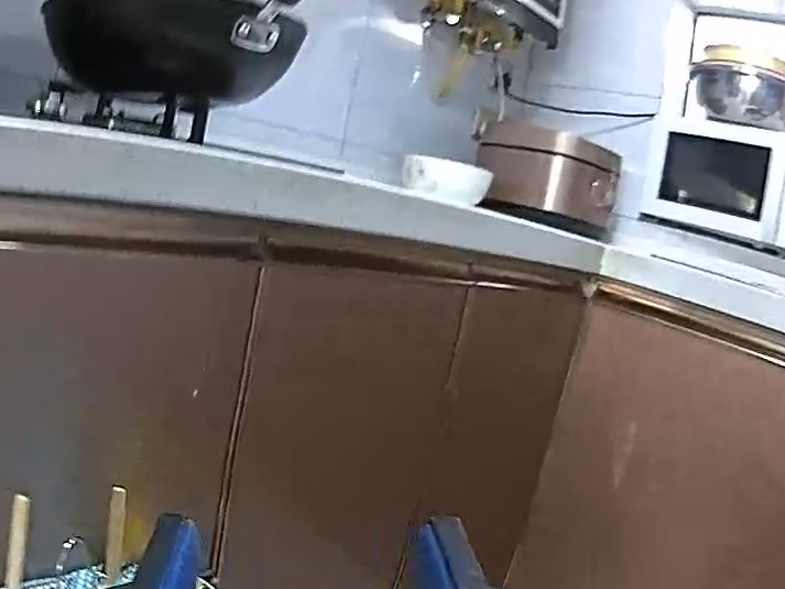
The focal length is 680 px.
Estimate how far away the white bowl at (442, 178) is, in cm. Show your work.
Real span: about 17.0 cm
Edge pixels: (402, 170), (488, 189)
Apparent span = sqrt((488 - 402)^2 + (189 - 170)^2) = 88 px
Depth = focal length * real span / apparent span = 680 * 17.0 / 88 = 131.4 cm
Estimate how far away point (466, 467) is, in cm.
86.0
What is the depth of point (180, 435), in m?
0.55
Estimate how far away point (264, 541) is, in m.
0.65
